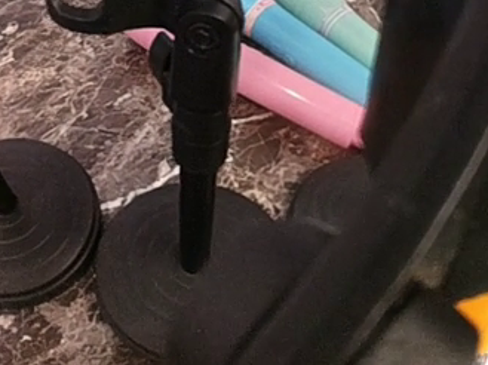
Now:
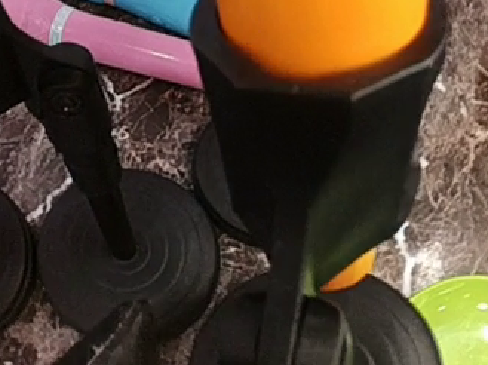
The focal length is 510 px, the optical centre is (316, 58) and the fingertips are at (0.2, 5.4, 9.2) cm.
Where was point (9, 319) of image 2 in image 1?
[45, 294]
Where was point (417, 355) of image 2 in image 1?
out of view
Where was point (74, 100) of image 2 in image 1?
[213, 35]
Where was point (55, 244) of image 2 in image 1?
[123, 237]
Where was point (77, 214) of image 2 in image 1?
[157, 215]
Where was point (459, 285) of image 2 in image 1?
out of view
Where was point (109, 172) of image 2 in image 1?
[212, 148]
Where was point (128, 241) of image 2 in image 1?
[201, 253]
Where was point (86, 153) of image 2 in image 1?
[201, 108]
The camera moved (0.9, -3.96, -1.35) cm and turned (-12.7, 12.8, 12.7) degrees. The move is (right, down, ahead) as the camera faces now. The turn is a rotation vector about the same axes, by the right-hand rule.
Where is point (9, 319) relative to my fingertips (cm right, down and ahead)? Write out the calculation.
In image 1: (45, 294)
Lens distortion: too large to triangulate
Depth by eye ≈ 23.3 cm
Right of the camera ≈ -18.0 cm
Down from the camera ≈ 15.2 cm
Offset = (right, down, depth) − fingertips = (-18.0, 15.2, 23.3) − (0.2, 5.4, 9.2) = (-18.2, 9.8, 14.1) cm
Is that point where the fingertips would close? no
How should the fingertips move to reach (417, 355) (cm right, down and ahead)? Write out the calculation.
In image 1: out of view, so can't triangulate
Depth by eye ≈ 18.7 cm
Right of the camera ≈ 4.2 cm
Down from the camera ≈ 12.5 cm
Offset = (right, down, depth) − fingertips = (4.2, 12.5, 18.7) − (0.2, 5.4, 9.2) = (4.0, 7.1, 9.5) cm
Is that point where the fingertips would close? no
